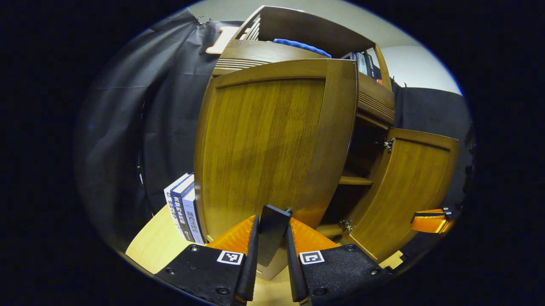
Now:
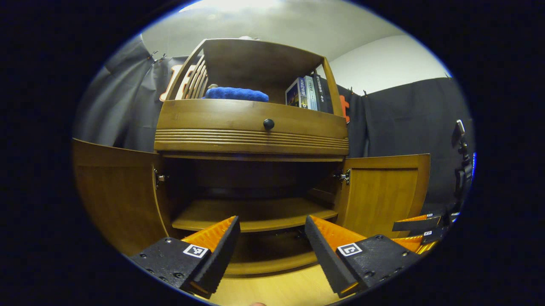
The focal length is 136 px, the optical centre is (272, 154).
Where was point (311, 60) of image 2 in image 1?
[363, 42]
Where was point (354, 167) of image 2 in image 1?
[398, 137]
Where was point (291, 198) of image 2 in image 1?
hidden
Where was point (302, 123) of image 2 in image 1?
[362, 83]
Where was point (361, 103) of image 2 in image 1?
[400, 94]
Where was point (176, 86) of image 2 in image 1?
[239, 33]
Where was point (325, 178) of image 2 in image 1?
[365, 144]
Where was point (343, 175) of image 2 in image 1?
[386, 143]
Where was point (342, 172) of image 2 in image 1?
[385, 140]
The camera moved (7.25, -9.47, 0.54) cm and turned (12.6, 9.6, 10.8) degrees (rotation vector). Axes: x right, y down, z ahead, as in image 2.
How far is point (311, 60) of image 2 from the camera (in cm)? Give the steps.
Same point in image 1: (363, 42)
Lens distortion: too large to triangulate
Depth ≈ 47.0 cm
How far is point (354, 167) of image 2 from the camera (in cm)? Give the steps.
Same point in image 1: (398, 137)
Lens distortion: too large to triangulate
Depth ≈ 32.1 cm
